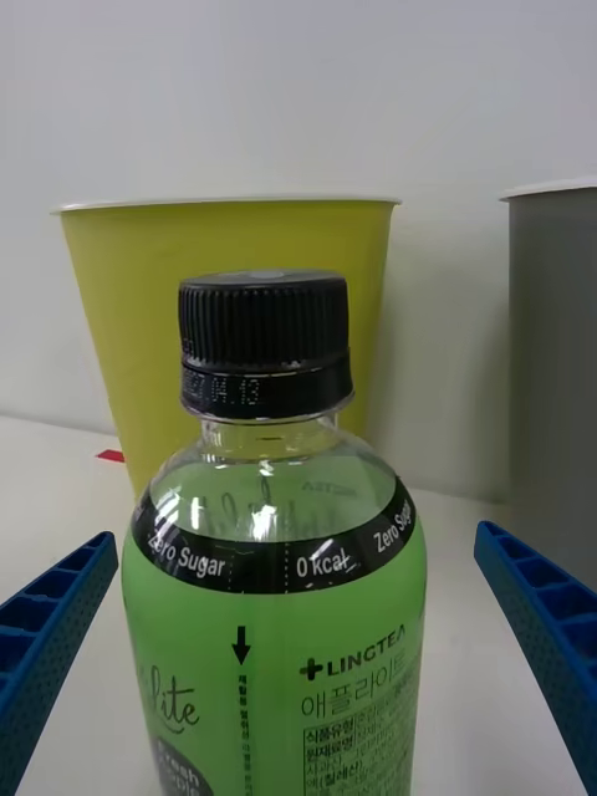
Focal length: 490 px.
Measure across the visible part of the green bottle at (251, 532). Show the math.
Actual size ≈ 5.6 cm
Edge pixels: (128, 532), (422, 532)
Size in the image = 422 - 128 = 294 px
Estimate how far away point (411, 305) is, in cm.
37.4
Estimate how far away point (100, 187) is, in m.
0.44
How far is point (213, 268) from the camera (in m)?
0.22
